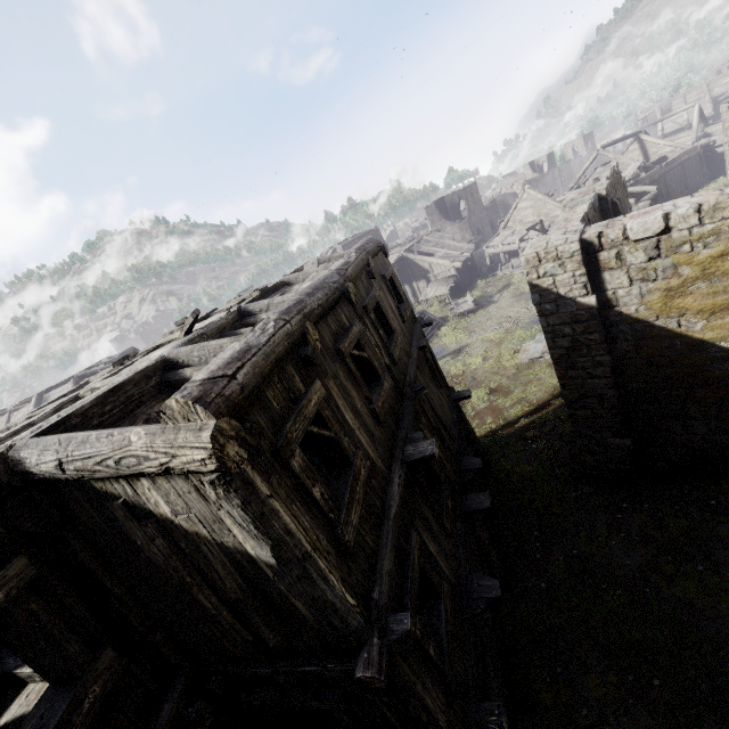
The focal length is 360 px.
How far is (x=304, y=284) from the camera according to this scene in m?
8.20

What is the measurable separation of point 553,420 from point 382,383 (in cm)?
1139

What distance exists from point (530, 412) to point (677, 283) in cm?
946

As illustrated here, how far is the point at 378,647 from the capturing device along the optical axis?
3482 millimetres

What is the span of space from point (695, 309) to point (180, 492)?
1004 cm

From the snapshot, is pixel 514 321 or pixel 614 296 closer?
pixel 614 296

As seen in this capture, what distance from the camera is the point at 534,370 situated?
61.4 ft

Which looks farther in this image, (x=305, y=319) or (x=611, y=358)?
(x=611, y=358)

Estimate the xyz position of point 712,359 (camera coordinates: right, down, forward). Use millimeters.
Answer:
(7697, -113, 8062)

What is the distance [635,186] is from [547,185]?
56.4 meters

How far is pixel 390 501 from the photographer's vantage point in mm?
5055

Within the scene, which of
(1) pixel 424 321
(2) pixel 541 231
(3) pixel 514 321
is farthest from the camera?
(2) pixel 541 231

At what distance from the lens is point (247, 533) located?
3.07 m

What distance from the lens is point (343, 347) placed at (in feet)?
18.2

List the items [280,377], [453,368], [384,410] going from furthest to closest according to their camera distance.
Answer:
[453,368], [384,410], [280,377]

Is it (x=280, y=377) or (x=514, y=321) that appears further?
(x=514, y=321)

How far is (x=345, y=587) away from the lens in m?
3.53

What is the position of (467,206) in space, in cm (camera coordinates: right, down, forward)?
(1477, -2260, 5222)

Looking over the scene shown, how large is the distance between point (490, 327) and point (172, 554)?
82.9 ft

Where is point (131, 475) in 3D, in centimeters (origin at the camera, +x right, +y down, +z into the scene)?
(-197, 94, 309)

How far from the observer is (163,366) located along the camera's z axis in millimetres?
5230

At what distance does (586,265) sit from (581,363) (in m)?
2.62
